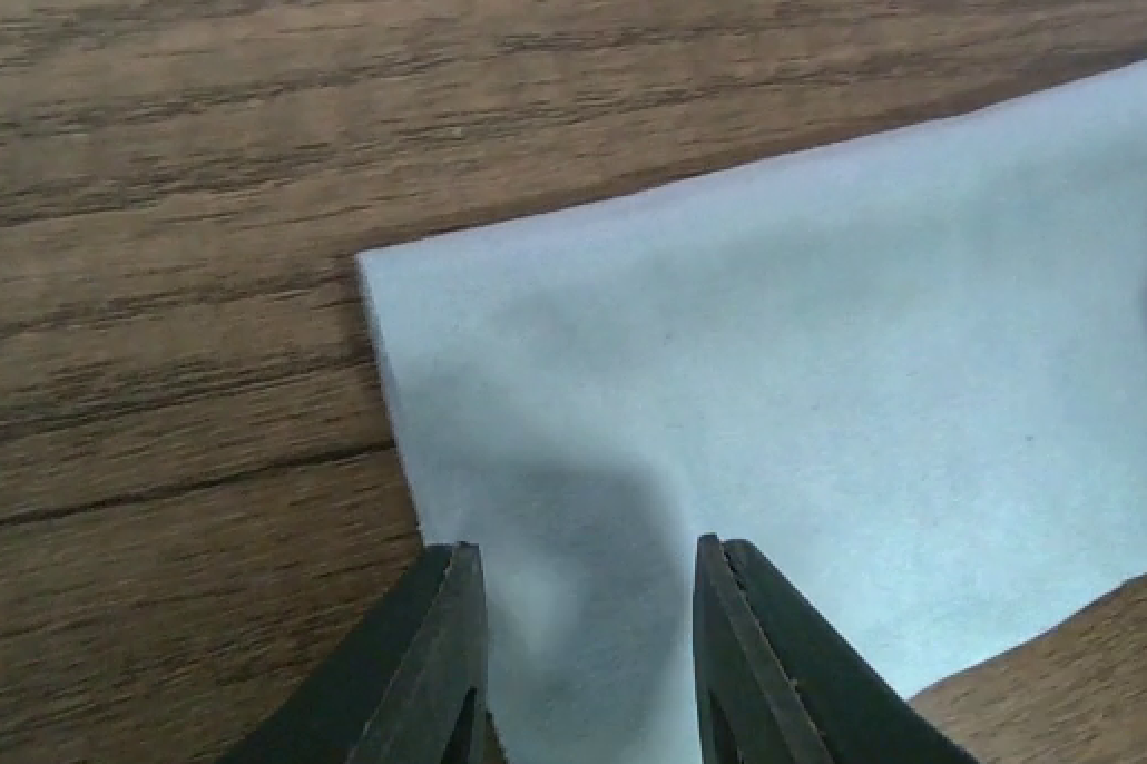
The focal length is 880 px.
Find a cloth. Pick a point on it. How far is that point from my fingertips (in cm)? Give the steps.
Where the fingertips would meet: at (591, 593), depth ≈ 9.5 cm
Cloth: at (920, 361), depth ≈ 11.7 cm
Forward = object depth - fingertip depth = 11.7 - 9.5 = 2.2 cm
Right of the fingertips ≈ 4.4 cm
Down from the fingertips ≈ -2.3 cm
Distance = sqrt(forward^2 + right^2 + down^2) = sqrt(2.2^2 + 4.4^2 + (-2.3)^2) = 5.4 cm
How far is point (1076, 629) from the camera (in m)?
0.119
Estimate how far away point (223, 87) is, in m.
0.102
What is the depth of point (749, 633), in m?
0.070
